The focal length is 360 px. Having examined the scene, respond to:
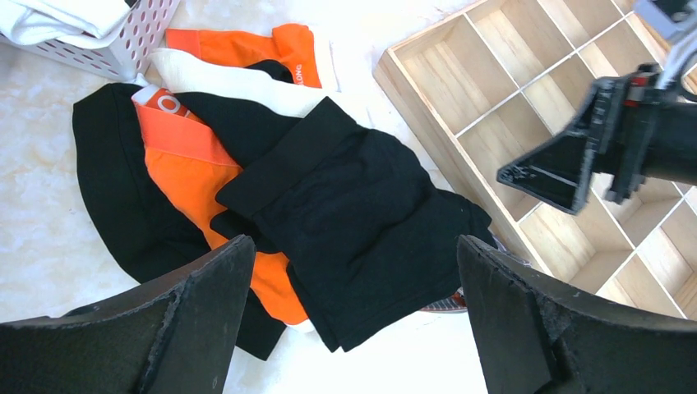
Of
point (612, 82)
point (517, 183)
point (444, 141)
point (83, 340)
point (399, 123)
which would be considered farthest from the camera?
point (399, 123)

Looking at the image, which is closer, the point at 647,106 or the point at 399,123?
the point at 647,106

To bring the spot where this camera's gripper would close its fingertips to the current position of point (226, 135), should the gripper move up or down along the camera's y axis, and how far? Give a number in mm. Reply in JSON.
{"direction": "up", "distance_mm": 70}

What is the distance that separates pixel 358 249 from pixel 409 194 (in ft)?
0.218

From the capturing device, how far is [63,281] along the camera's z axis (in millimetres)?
297

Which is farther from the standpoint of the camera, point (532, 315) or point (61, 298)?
point (61, 298)

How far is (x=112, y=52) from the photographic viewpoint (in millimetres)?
278

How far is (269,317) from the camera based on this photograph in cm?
30.8

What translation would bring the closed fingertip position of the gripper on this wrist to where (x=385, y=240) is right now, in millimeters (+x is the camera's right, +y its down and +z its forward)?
(27, 18, 151)

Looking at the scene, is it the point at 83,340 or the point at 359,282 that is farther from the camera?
the point at 359,282

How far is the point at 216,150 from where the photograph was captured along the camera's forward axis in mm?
289

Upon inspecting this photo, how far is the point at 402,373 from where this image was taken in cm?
34.8

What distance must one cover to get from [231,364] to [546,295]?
306 mm

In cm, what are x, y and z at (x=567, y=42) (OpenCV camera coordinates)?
(26.4, -19.2, 43.5)

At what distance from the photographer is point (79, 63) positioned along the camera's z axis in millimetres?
320

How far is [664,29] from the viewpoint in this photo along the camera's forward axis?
233mm

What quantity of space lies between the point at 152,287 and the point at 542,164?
291 mm

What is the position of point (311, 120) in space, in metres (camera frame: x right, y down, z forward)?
(-0.037, -0.068, 0.313)

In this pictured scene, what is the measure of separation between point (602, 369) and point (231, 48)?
400 millimetres

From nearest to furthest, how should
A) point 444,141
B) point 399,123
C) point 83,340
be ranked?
point 83,340, point 444,141, point 399,123

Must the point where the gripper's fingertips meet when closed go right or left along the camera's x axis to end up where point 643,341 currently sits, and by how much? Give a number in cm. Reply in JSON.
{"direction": "right", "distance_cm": 4.3}

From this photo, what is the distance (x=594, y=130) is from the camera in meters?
0.241

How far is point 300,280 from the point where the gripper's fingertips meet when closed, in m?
0.160

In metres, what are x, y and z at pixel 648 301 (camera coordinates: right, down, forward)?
(0.343, 0.122, 0.410)

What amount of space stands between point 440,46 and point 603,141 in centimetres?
25.5

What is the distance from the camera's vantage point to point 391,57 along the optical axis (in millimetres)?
363

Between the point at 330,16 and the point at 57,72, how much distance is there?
27.9 cm
